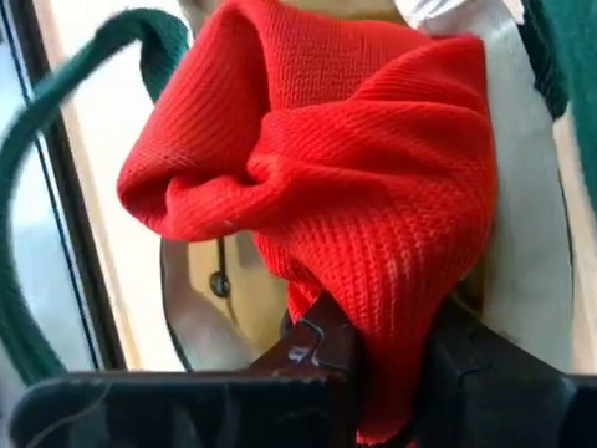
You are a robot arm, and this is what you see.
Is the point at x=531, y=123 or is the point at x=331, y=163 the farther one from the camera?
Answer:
the point at x=531, y=123
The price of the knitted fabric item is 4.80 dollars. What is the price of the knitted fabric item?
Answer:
4.80 dollars
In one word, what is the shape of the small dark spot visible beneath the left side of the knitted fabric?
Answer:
Round
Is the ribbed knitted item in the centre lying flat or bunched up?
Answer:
The ribbed knitted item is bunched up.
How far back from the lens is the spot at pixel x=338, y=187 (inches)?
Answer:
3.3 in
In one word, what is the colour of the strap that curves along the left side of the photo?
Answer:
Green
